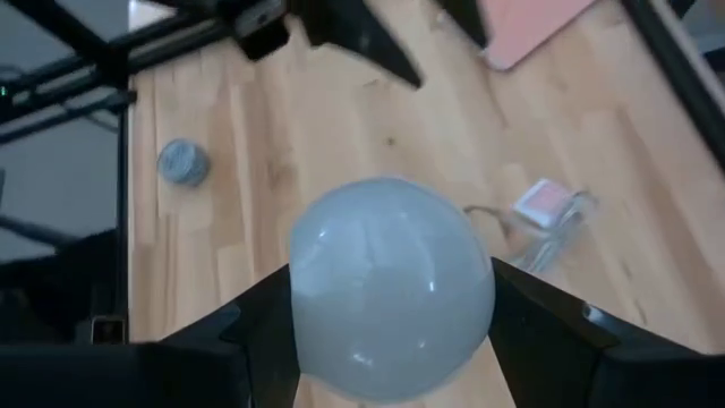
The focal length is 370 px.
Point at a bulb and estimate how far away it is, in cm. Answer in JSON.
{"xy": [391, 272], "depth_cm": 8.0}
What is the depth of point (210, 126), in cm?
55.5
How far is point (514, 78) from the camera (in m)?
0.458
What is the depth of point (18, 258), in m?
0.574
